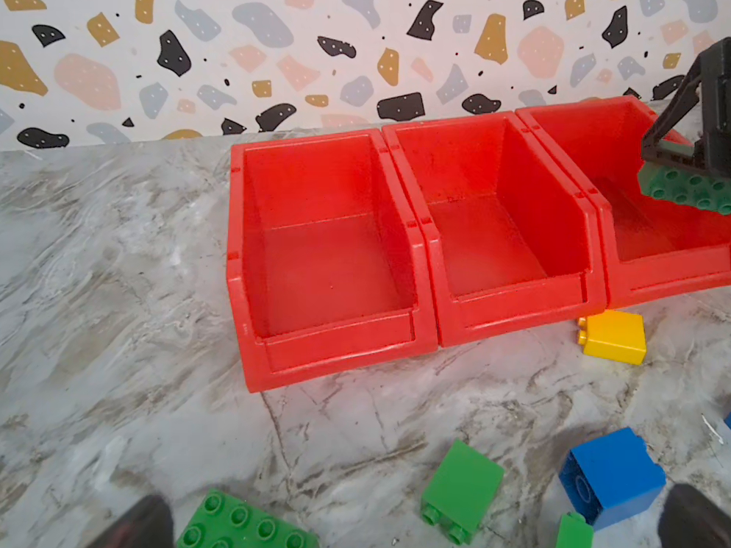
Q1. Suppose the lens faces south horizontally: is the blue lego at (x=612, y=479) more to the east or west of the image centre?
A1. west

Q2. If a zoomed-in crop is centered on the green lego at (x=460, y=491) and I want it on the blue lego at (x=612, y=479) instead, which way do I slide the crop, right or left?
A2. right

